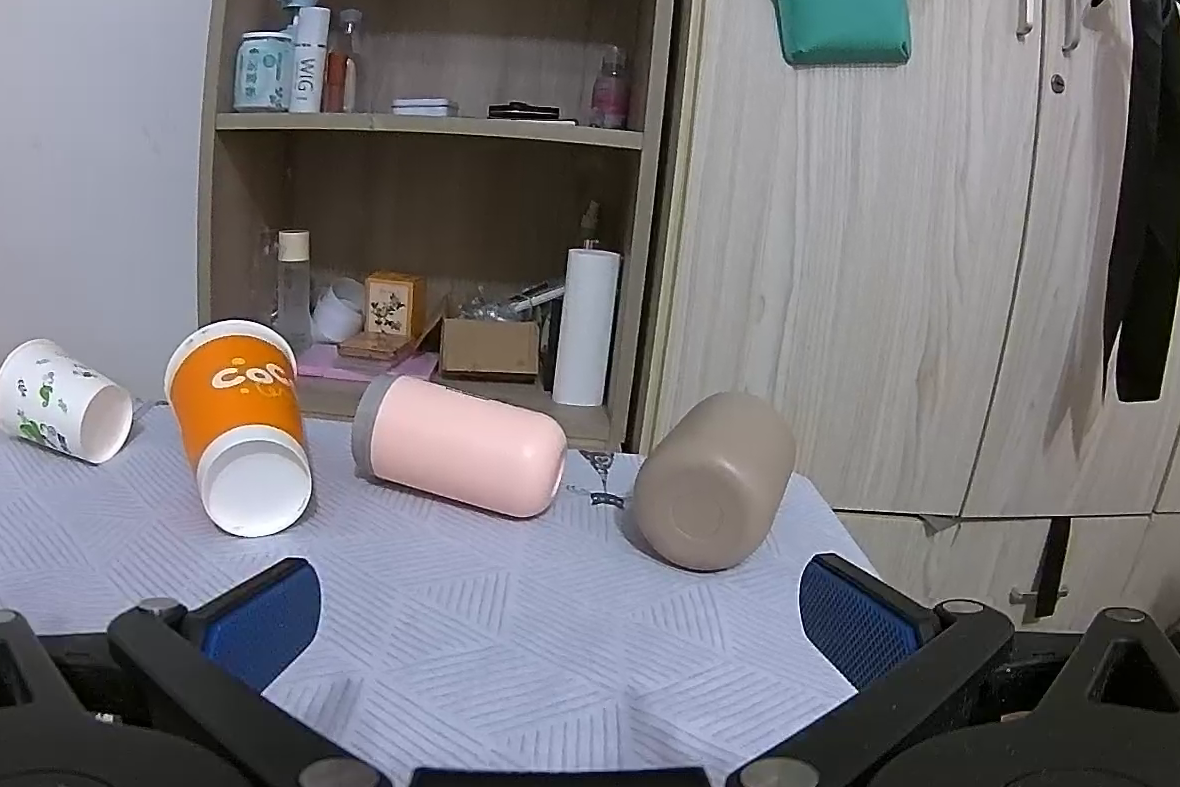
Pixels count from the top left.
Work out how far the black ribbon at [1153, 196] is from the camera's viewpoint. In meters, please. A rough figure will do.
It's roughly 0.55 meters from the lens.
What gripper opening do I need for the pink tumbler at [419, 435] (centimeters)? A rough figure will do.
Around 6 centimeters, I'd say.
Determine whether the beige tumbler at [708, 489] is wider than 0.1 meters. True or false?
False
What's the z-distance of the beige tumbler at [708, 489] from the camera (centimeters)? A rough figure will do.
The beige tumbler at [708, 489] sits about 36 centimeters away.
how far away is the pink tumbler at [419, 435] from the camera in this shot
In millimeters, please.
401 millimeters, roughly.
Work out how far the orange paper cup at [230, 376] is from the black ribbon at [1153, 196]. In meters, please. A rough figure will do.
I get 0.81 meters.
